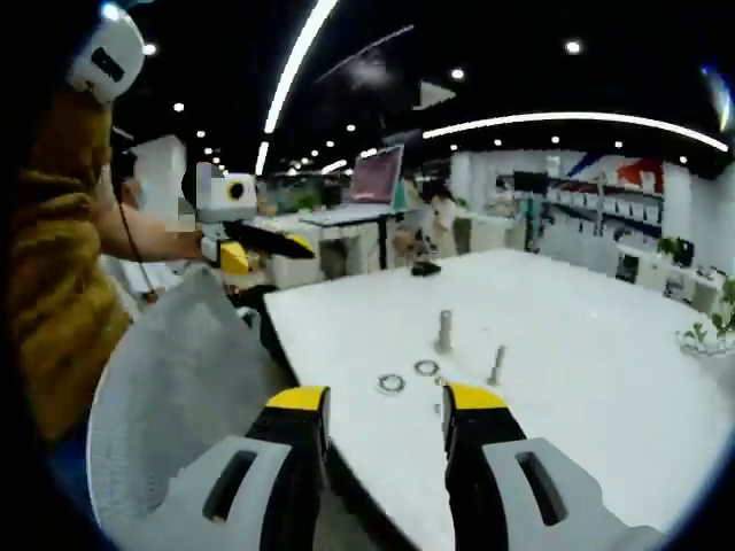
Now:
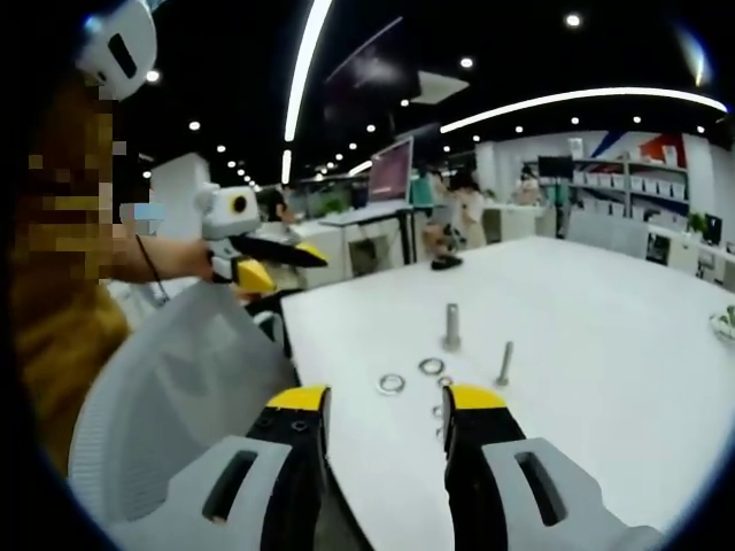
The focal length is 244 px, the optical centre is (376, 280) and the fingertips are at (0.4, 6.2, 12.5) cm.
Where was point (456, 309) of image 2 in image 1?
[449, 315]
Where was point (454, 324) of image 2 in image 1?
[446, 329]
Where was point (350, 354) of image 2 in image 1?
[341, 354]
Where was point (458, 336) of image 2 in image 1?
[450, 341]
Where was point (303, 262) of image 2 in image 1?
[294, 254]
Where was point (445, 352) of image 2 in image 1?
[437, 355]
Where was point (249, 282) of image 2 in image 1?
[229, 268]
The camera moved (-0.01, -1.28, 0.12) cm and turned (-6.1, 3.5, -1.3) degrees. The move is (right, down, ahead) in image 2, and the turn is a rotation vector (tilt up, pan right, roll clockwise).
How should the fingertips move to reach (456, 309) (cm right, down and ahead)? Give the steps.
Match in image 1: (449, 315)
Lens distortion: too large to triangulate
Estimated depth ≈ 31.6 cm
Right of the camera ≈ 10.8 cm
Down from the camera ≈ 3.9 cm
From the fingertips = (right, down, depth) − fingertips = (10.8, 3.9, 31.6) − (0.4, 6.2, 12.5) = (10.4, -2.3, 19.1) cm
Is that point where the fingertips would close? no
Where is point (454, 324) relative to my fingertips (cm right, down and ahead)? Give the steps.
Match in image 1: (446, 329)
Lens distortion: too large to triangulate
Estimated depth ≈ 32.0 cm
Right of the camera ≈ 10.7 cm
Down from the camera ≈ 6.1 cm
From the fingertips = (right, down, depth) − fingertips = (10.7, 6.1, 32.0) − (0.4, 6.2, 12.5) = (10.3, -0.1, 19.5) cm
Is that point where the fingertips would close? no
